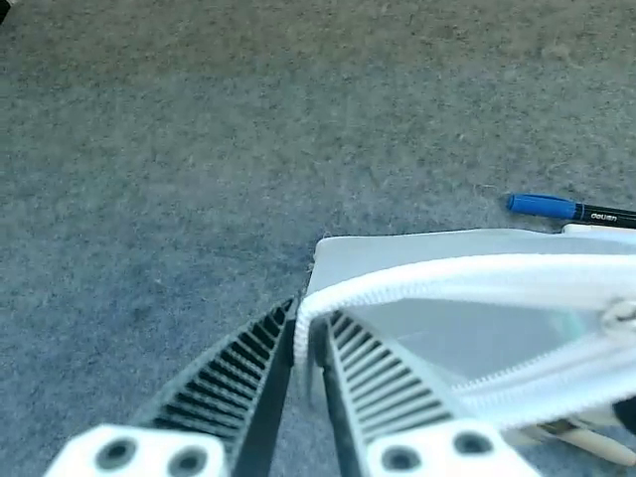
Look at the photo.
Estimate depth: the point at (x=401, y=139). Use inches.
Answer:
14.0
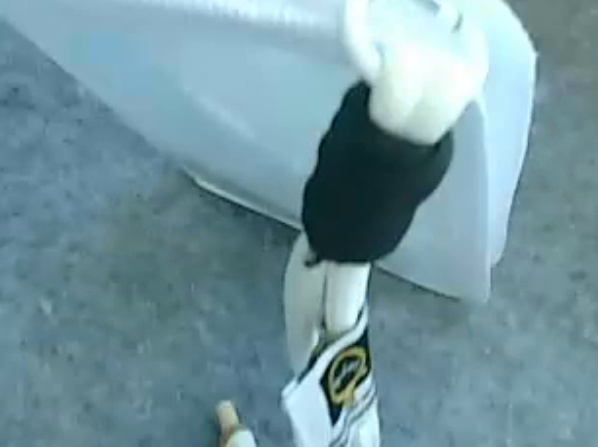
Estimate depth: the point at (x=591, y=2). Use inches.
Answer:
19.2
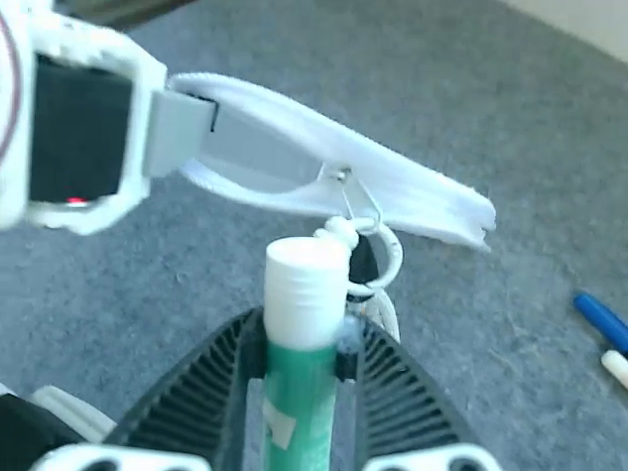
Estimate depth: the point at (x=147, y=236). Use inches.
Answer:
14.1
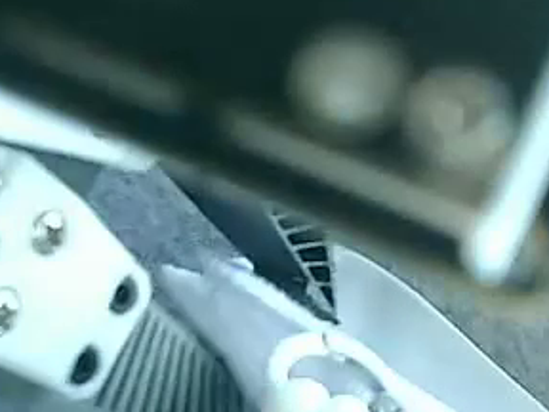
Estimate depth: the point at (x=23, y=334). Use inches.
Answer:
4.6
